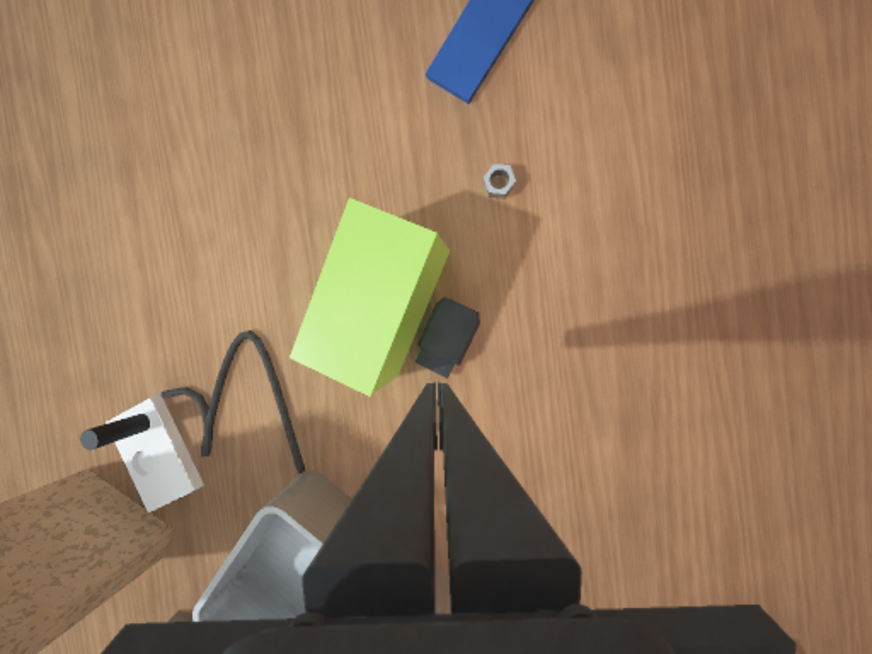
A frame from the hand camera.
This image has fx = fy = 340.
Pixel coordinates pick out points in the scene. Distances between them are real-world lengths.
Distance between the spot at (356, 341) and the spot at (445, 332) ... 56 millimeters
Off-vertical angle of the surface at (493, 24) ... 90 deg
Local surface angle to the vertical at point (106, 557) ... 0 deg
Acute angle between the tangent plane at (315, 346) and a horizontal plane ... 0 deg
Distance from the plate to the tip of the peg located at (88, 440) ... 32 millimeters
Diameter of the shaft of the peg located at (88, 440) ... 13 millimeters
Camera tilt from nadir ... 10 deg
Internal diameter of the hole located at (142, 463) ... 18 millimeters
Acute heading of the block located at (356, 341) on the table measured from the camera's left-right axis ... 67 deg
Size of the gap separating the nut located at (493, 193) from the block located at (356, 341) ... 39 millimeters
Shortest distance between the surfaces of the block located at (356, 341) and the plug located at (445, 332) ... 5 millimeters
